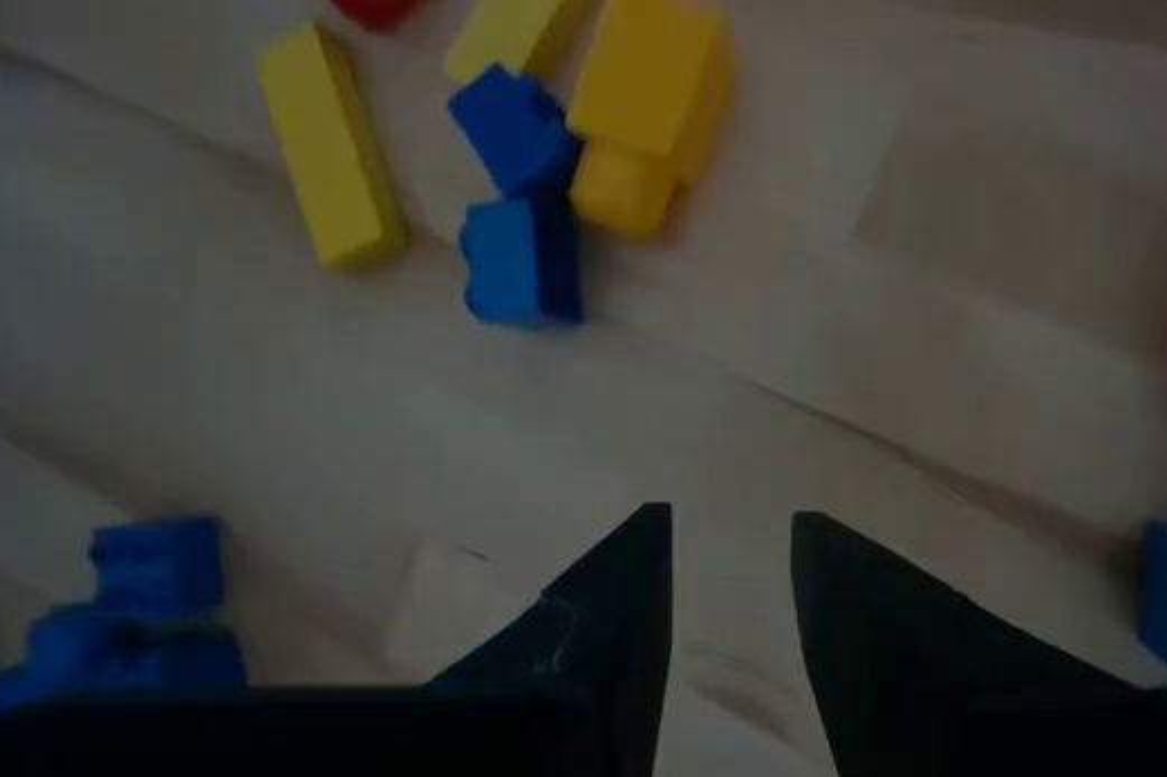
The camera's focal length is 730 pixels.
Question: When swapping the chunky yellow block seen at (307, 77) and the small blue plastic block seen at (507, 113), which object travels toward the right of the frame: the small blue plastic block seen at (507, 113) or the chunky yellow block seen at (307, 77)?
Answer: the chunky yellow block

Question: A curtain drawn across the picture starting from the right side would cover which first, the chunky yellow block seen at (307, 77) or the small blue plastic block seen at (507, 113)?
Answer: the small blue plastic block

